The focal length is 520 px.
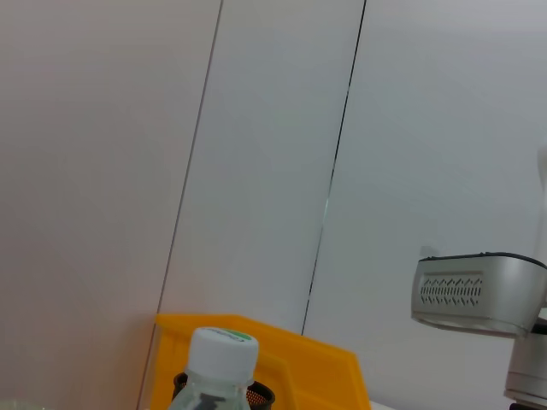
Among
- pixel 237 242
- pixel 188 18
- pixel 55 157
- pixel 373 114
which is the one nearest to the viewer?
pixel 55 157

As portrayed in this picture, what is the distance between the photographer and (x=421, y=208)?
35.35 inches

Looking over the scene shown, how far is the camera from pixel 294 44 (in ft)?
2.618

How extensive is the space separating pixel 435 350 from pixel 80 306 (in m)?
0.587

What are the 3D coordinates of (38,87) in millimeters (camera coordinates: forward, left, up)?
(437, 191, 100)

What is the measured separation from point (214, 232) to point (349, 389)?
0.257 m

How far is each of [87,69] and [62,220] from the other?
0.139m

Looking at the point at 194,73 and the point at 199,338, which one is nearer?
the point at 199,338

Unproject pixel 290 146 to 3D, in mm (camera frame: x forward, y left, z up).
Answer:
(828, -36, 97)

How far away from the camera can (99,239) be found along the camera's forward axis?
1.697ft

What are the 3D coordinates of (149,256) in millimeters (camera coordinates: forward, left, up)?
(583, 132, -55)

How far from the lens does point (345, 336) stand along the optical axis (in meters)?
0.921

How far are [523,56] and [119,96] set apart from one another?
2.216 feet

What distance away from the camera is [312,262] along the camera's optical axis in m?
0.959

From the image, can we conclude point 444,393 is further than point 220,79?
Yes

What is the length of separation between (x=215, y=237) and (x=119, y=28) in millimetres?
291

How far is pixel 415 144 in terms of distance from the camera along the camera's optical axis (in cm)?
91.8

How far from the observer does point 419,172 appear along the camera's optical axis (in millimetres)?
908

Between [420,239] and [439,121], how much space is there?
207 mm

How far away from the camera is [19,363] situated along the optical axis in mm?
458

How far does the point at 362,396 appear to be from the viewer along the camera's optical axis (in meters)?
0.560

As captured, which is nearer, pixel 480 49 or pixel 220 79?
pixel 220 79

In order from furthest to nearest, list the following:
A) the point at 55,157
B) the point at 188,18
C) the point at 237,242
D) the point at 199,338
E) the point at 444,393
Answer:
the point at 444,393 > the point at 237,242 > the point at 188,18 > the point at 55,157 > the point at 199,338
